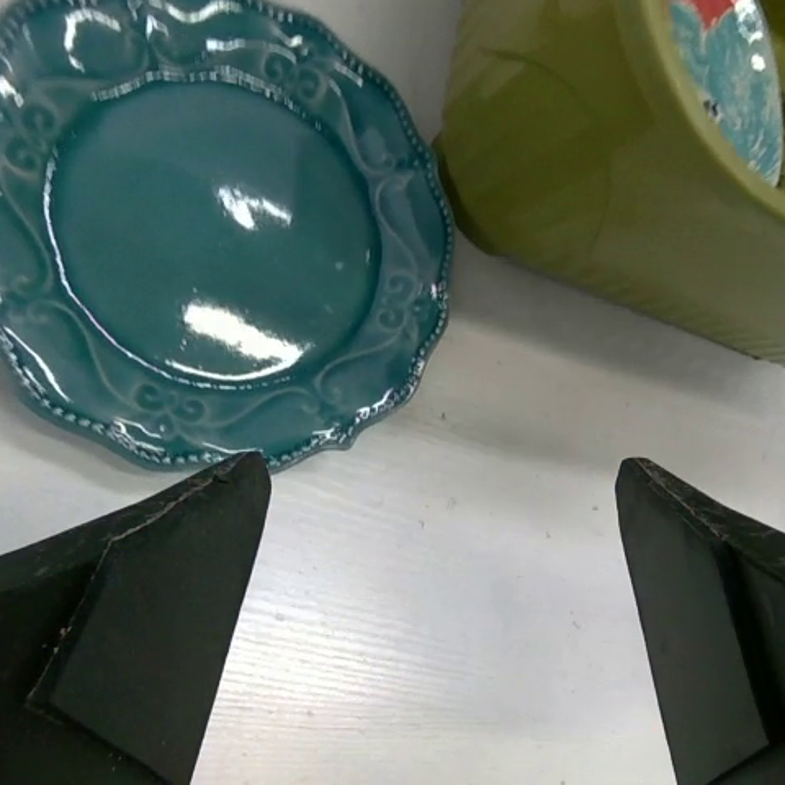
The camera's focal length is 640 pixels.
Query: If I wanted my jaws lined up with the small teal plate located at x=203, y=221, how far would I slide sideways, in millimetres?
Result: I'd say 105 mm left.
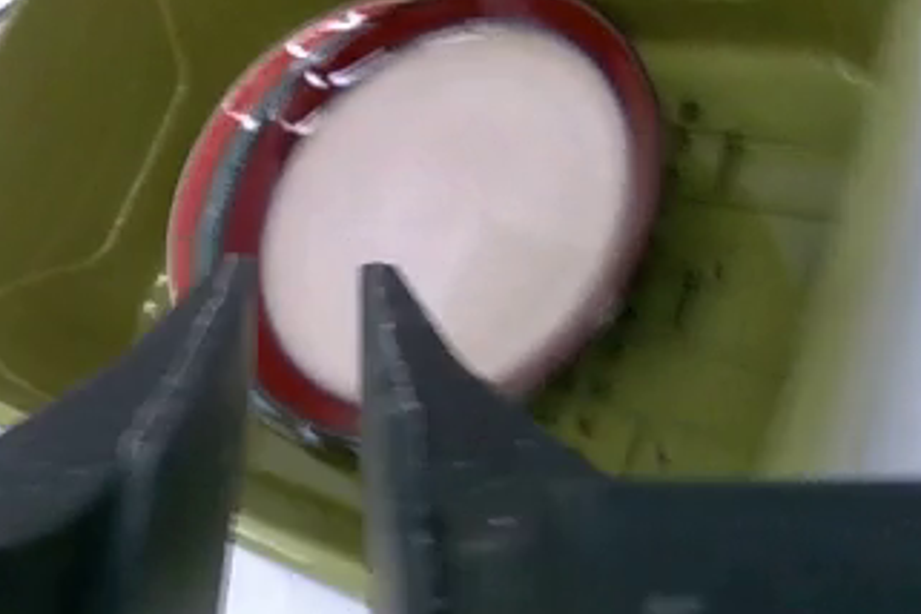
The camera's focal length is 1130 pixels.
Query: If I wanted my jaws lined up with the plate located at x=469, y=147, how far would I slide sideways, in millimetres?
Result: I'd say 52 mm right.
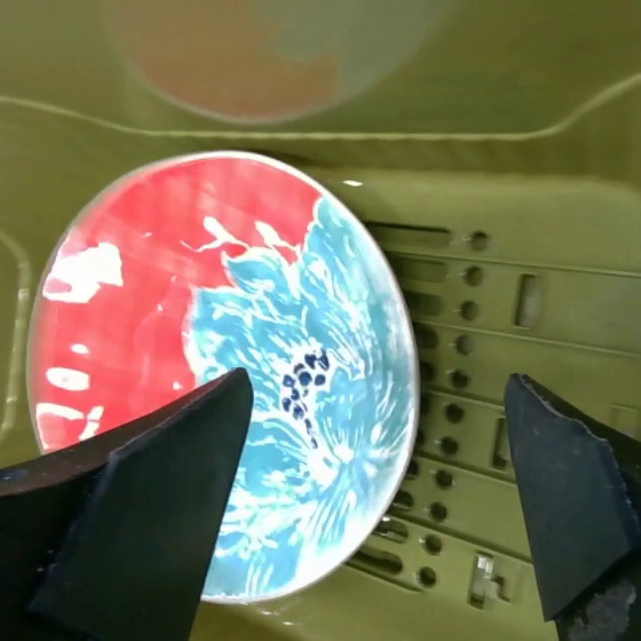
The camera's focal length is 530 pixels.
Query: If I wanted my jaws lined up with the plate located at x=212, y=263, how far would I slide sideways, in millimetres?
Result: I'd say 88 mm left.
